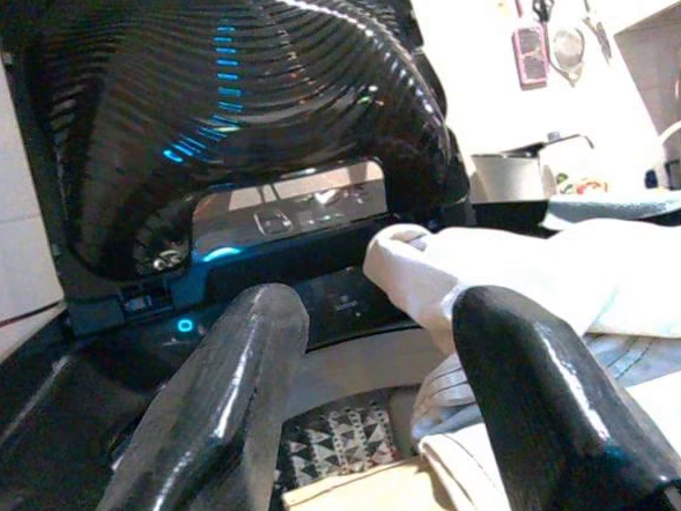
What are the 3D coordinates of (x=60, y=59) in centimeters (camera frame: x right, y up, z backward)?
(-29.9, 21.0, -49.9)

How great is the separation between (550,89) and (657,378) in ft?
3.751

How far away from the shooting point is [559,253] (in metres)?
0.255

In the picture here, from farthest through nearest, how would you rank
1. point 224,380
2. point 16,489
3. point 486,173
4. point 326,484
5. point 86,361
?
1. point 486,173
2. point 86,361
3. point 16,489
4. point 326,484
5. point 224,380

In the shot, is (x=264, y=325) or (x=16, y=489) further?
(x=16, y=489)

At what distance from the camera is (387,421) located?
0.764 metres

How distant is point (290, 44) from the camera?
53.2 centimetres

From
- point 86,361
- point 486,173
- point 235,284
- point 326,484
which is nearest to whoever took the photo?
point 326,484

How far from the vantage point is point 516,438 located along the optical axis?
0.244 feet

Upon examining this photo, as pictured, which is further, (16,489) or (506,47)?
(506,47)

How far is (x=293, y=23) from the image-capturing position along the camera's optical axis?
53.7 centimetres

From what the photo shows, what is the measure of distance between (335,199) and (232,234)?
14.6cm

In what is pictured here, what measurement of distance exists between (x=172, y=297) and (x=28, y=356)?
0.174 meters

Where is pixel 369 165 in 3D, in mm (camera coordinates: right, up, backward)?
(41, 123, -646)

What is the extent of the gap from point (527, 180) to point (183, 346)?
2.584 ft

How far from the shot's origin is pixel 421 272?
25.7 cm

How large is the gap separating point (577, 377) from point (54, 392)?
1.457 feet

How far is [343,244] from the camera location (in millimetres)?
625

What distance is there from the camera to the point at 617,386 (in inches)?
2.56

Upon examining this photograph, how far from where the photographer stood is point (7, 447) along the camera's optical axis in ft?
0.960

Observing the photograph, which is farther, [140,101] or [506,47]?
[506,47]

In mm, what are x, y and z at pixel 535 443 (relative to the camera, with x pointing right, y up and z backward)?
(29, -28, -68)

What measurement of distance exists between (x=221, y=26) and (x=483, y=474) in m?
0.513
